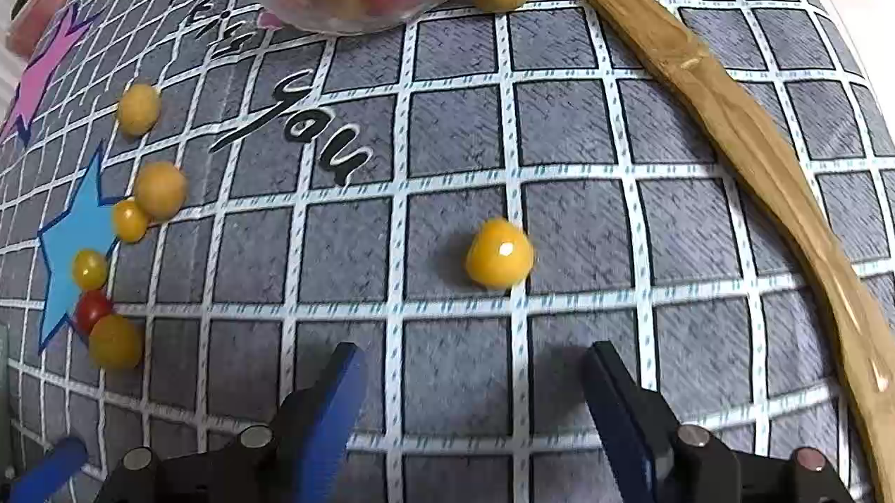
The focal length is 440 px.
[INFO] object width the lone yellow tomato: 2.0 centimetres
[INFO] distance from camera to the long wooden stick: 12.9 centimetres
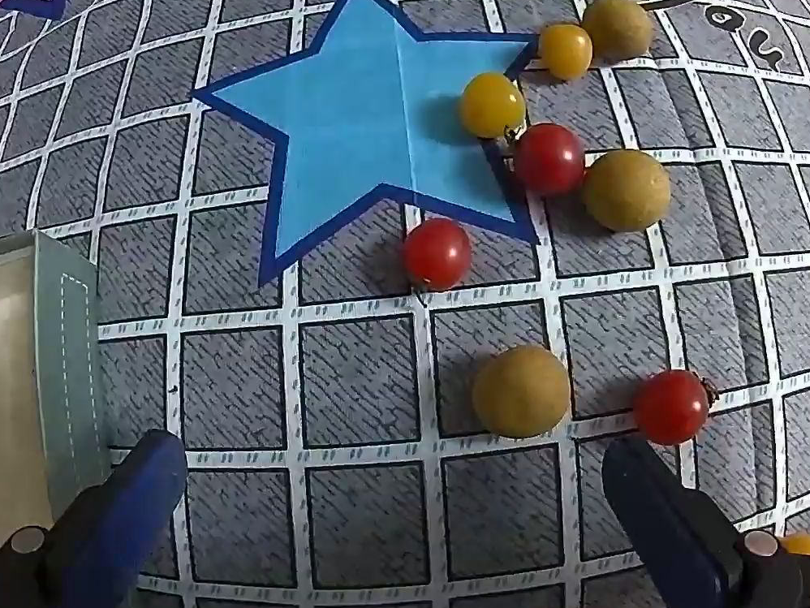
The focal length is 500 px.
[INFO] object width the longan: 2.6 centimetres
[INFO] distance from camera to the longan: 12.0 centimetres
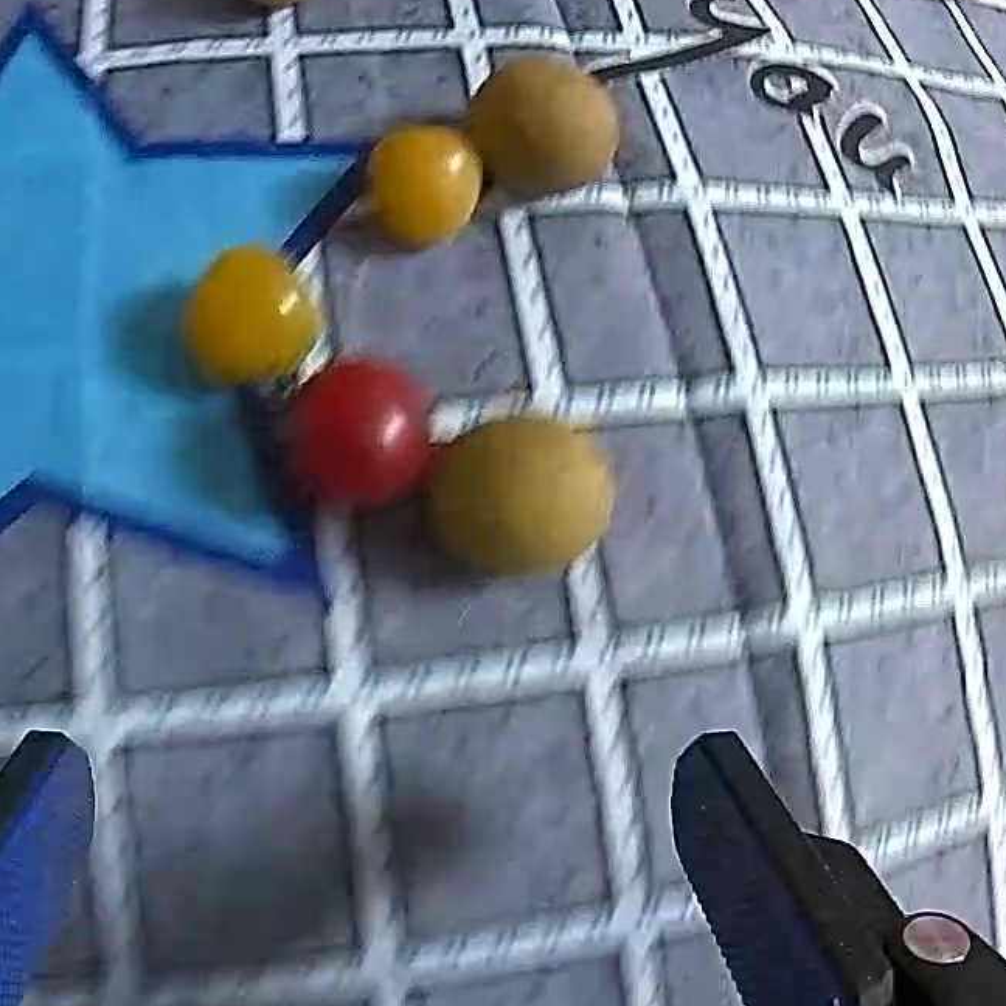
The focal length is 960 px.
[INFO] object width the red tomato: 2.2 centimetres
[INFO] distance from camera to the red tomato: 13.8 centimetres
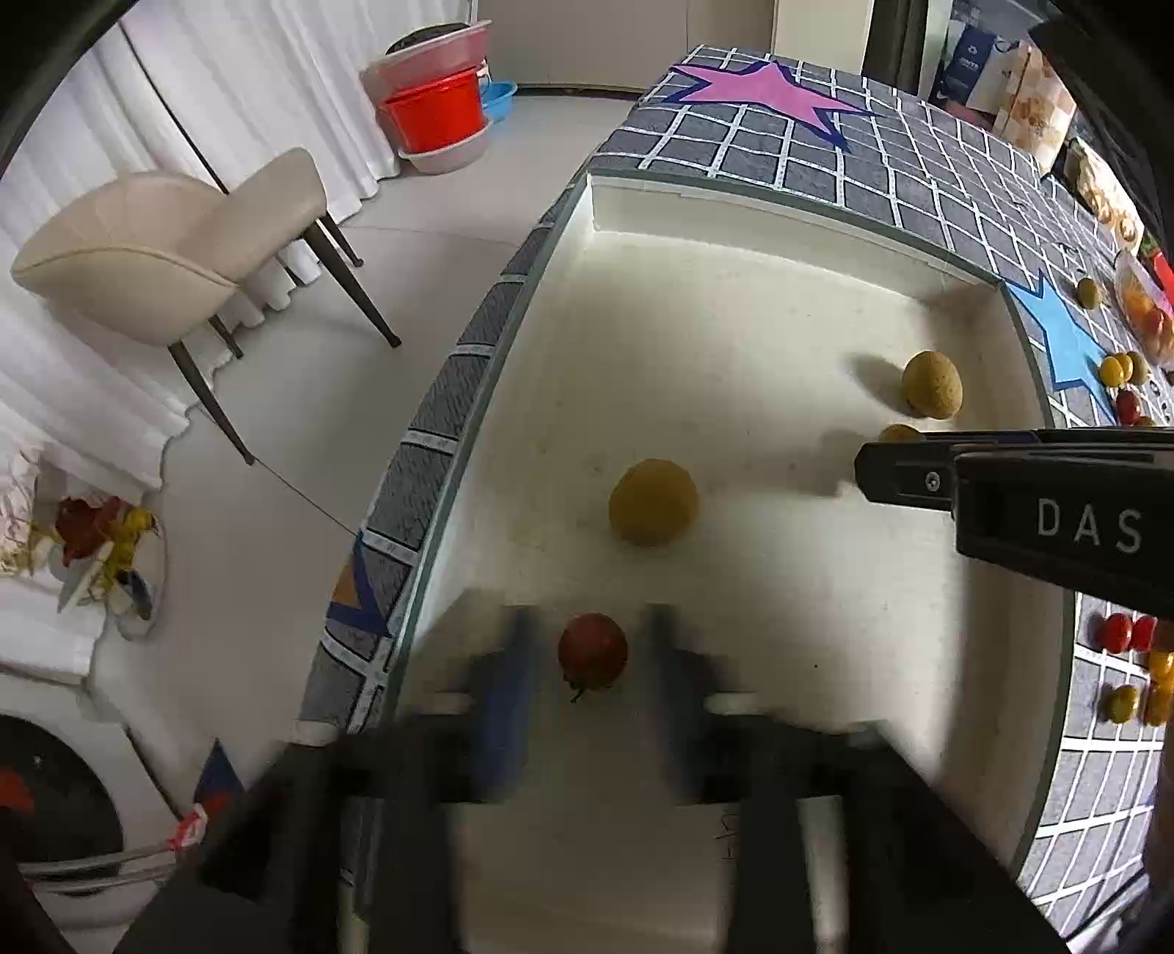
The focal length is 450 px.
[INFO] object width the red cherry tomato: 1.9 centimetres
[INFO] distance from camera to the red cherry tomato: 11.3 centimetres
